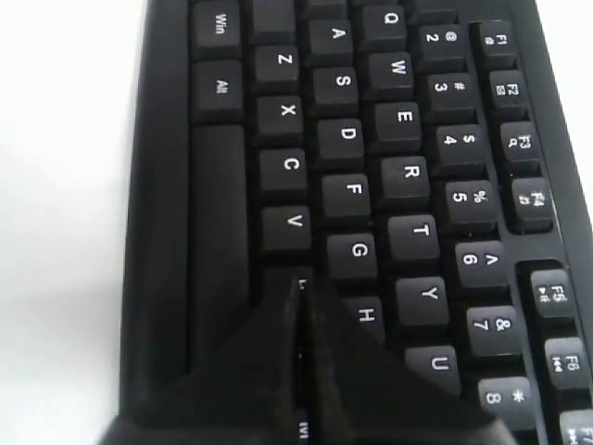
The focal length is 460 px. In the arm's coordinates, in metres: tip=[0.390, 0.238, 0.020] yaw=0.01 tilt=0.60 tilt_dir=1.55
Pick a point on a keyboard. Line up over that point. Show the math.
Keyboard: at (375, 146)
Where the gripper would land: (299, 330)
Gap right in the image ≈ 0.024 m
Gap up in the image ≈ 0.058 m
Image right, in the arm's axes = (cos(yaw), sin(yaw)) = (cos(0.01), sin(0.01)) = (1.000, 0.010)
Image up, in the arm's axes = (-sin(yaw), cos(yaw)) = (-0.010, 1.000)
Move = gap right × image right + gap up × image up = 0.024 × (1.000, 0.010) + 0.058 × (-0.010, 1.000) = (0.023, 0.058) m
Goal = tip + move = (0.390, 0.238) + (0.023, 0.058) = (0.413, 0.296) m
Length of the move = √(0.023² + 0.058²) = 0.062 m
Lined up to begin with (within 0.02 m)? 0.062 ≥ 0.02, so no
